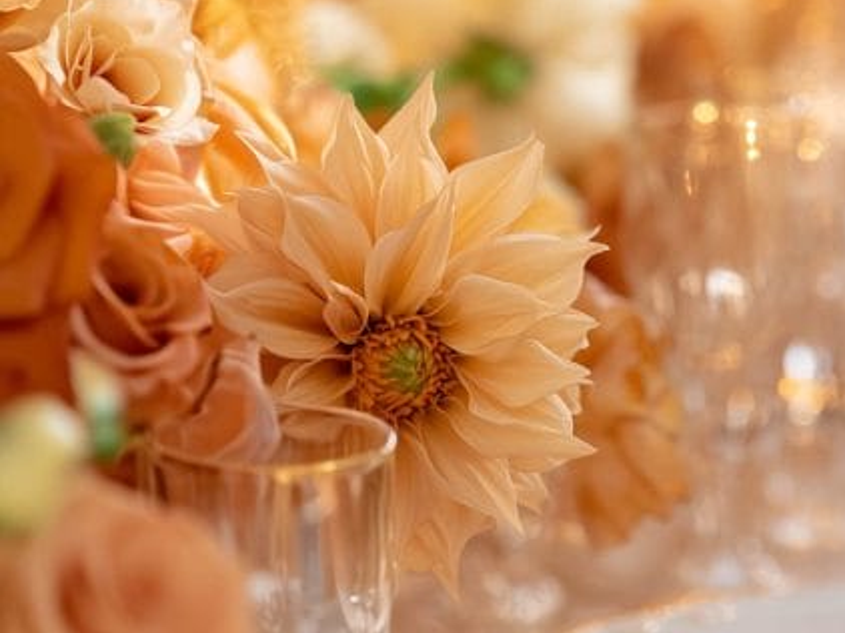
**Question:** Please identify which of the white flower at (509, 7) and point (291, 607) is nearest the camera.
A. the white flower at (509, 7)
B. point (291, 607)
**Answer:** B. point (291, 607)

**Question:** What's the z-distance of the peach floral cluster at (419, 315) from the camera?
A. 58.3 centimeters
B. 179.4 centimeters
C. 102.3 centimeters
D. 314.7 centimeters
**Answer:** C. 102.3 centimeters

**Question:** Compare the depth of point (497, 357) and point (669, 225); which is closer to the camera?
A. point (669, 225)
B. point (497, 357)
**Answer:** B. point (497, 357)

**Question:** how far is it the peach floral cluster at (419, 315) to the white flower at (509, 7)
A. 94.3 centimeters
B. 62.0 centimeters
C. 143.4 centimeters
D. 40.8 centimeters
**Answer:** D. 40.8 centimeters

